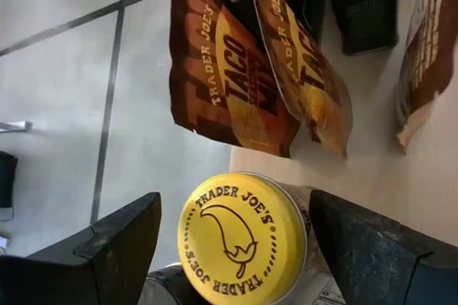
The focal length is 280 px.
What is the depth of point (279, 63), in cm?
9.8
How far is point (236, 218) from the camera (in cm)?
9.2
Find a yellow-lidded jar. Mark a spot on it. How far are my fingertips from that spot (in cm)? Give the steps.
Where the fingertips would meet: pixel (237, 202), depth ≈ 11.0 cm
Yellow-lidded jar: pixel (240, 237), depth ≈ 9.1 cm
Ahead = object depth - fingertip depth = 9.1 - 11.0 = -1.9 cm
Right of the fingertips ≈ -0.1 cm
Down from the fingertips ≈ 0.8 cm
Total distance = √(ahead² + right² + down²) = √((-1.9)² + (-0.1)² + 0.8²) = 2.1 cm
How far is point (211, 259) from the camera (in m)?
0.095
